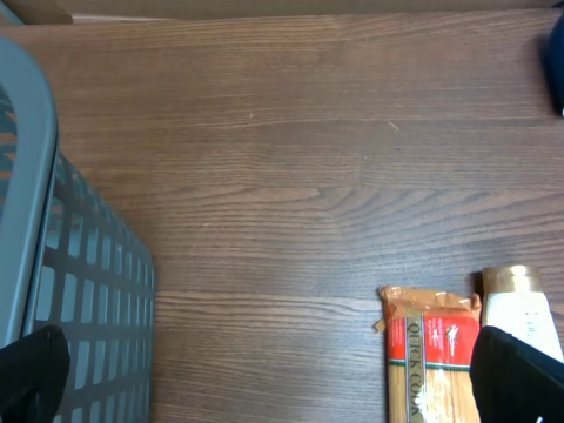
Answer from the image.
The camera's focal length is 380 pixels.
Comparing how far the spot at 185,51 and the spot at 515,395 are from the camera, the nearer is the spot at 515,395.
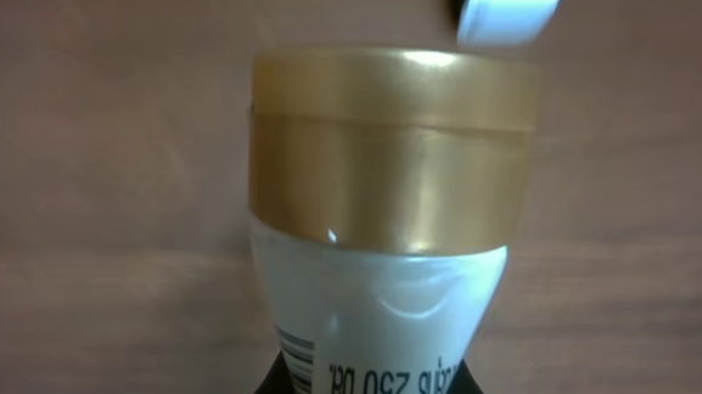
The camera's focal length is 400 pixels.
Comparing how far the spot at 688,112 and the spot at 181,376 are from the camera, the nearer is the spot at 181,376.
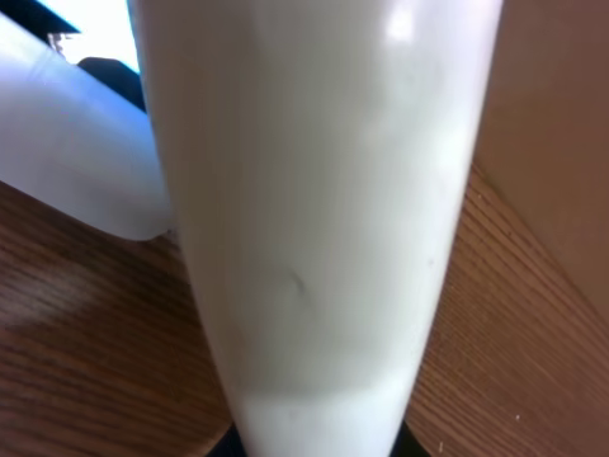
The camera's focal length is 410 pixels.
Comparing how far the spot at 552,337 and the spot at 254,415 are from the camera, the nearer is the spot at 254,415.
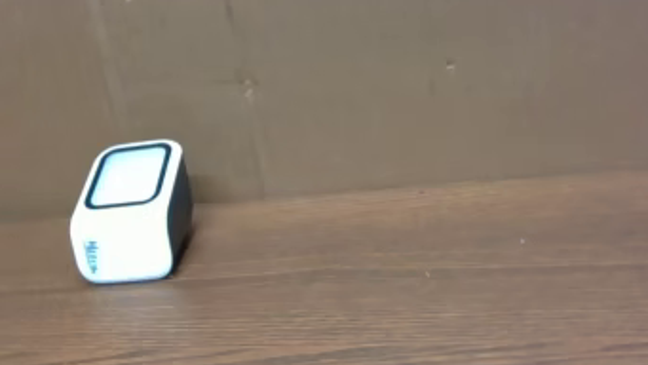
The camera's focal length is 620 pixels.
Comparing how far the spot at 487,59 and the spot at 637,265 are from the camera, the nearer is the spot at 637,265.
